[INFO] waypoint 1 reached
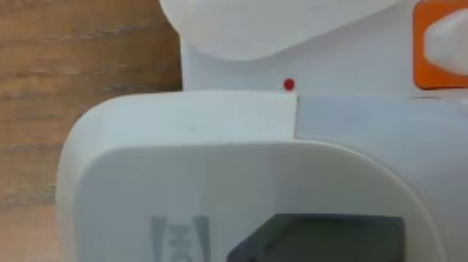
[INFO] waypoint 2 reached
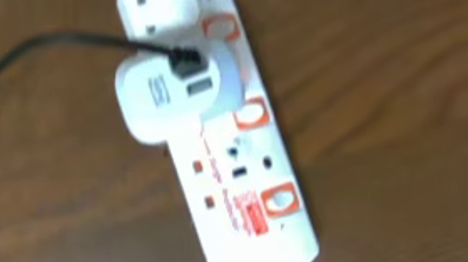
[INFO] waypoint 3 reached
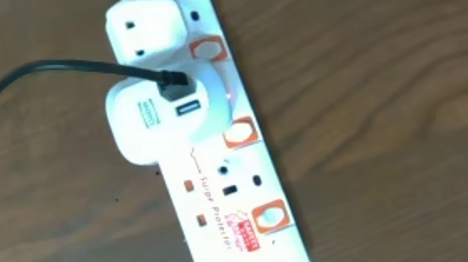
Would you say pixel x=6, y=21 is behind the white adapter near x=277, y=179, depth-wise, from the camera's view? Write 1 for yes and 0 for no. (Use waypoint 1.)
1
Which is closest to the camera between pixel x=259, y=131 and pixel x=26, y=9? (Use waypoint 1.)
Pixel x=259, y=131 is the nearer one.
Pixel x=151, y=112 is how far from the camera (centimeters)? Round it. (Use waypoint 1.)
8 centimetres.
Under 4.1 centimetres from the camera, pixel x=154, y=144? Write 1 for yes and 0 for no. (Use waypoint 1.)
0
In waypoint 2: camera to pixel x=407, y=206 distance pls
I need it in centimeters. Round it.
Roughly 35 centimetres.
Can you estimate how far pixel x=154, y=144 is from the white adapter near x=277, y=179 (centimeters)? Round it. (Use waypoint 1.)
Roughly 2 centimetres.
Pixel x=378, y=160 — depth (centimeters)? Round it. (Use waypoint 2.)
Depth: 35 centimetres.
